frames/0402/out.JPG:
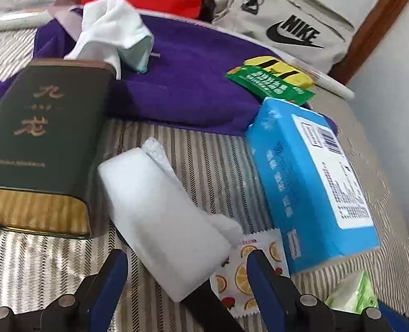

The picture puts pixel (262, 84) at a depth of 289 millimetres.
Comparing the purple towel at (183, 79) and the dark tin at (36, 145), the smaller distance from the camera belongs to the dark tin.
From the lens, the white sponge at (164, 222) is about 121 millimetres away.
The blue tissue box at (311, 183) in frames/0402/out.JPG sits 166 millimetres from the camera.
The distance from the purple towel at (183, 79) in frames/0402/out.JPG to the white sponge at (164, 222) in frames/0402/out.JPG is 210 millimetres.
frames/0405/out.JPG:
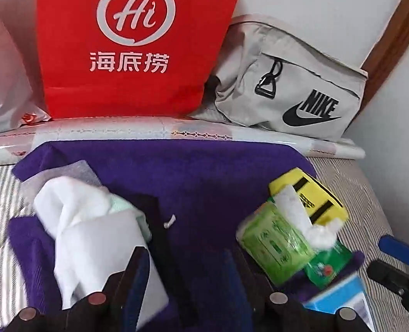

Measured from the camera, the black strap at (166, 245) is 221 millimetres away.
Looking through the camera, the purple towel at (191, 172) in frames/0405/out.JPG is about 290 millimetres away.
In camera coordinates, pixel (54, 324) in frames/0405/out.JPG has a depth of 58 millimetres.
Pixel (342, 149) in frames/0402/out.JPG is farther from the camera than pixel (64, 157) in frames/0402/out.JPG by 116 millimetres.
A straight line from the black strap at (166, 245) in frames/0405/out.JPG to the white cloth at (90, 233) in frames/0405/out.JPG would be 98 millimetres long.
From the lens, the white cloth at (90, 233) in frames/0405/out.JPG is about 137 millimetres away.
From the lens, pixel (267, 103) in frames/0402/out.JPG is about 218 millimetres away.
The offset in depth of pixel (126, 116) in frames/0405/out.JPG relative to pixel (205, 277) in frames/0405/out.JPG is 104 millimetres.
